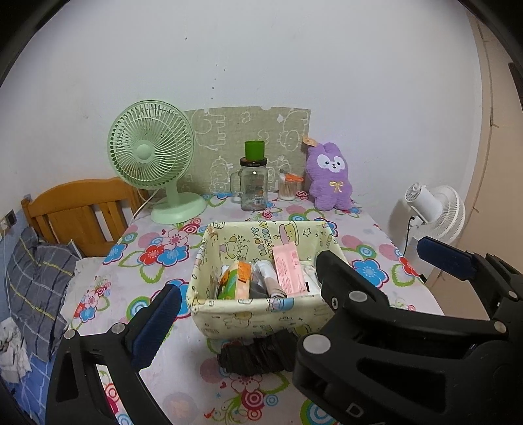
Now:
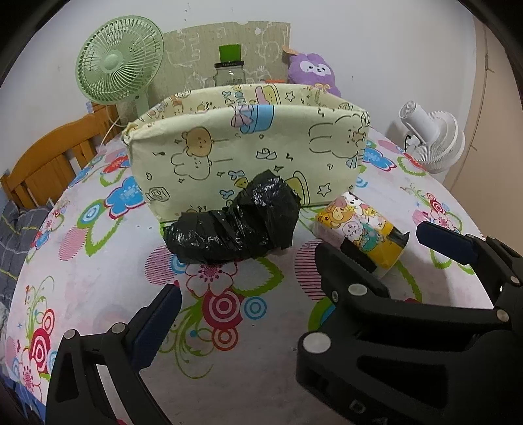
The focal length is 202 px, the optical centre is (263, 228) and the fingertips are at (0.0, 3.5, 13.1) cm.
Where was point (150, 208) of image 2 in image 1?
[196, 324]
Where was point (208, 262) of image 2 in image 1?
[244, 374]
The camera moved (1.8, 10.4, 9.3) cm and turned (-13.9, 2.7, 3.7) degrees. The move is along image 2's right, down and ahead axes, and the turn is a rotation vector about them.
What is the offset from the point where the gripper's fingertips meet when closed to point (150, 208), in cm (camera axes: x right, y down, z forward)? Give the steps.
Match in image 1: (196, 324)
Lens distortion: too large to triangulate
Depth by eye ≈ 16.4 cm
Right of the camera ≈ -10.4 cm
Down from the camera ≈ -1.8 cm
From the fingertips = (right, down, depth) - fingertips = (-10.4, -1.8, 16.4) - (0.0, 3.5, 13.1) = (-10.4, -5.3, 3.3) cm
If I closed now, would that point be between the fingertips? no
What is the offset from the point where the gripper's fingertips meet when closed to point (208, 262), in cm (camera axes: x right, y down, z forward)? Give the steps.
Match in image 1: (244, 374)
Lens distortion: too large to triangulate
Depth by eye ≈ 14.1 cm
Right of the camera ≈ -4.0 cm
Down from the camera ≈ 2.4 cm
From the fingertips = (right, down, depth) - fingertips = (-4.0, 2.4, 14.1) - (0.0, 3.5, 13.1) = (-4.0, -1.1, 1.0) cm
If I closed now, would that point be between the fingertips? maybe
